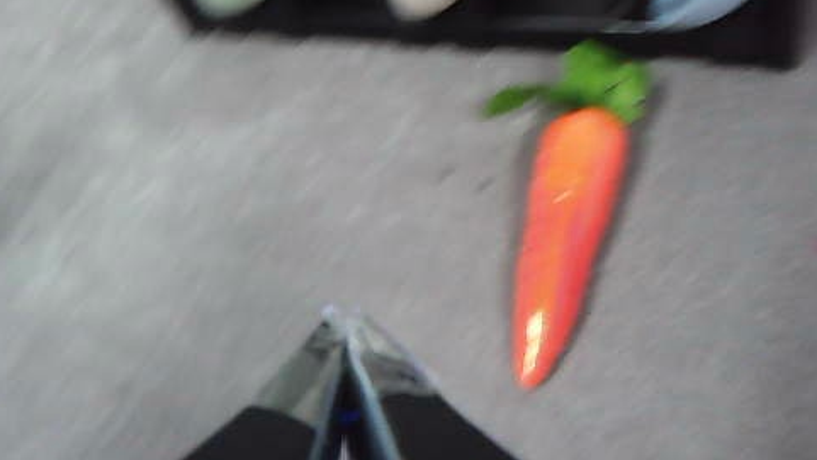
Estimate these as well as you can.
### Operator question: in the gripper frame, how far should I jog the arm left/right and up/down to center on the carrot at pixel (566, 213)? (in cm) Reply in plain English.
The gripper should go 10.4 cm right and 7.0 cm down.

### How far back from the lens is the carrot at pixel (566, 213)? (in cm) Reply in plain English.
Around 36.2 cm.

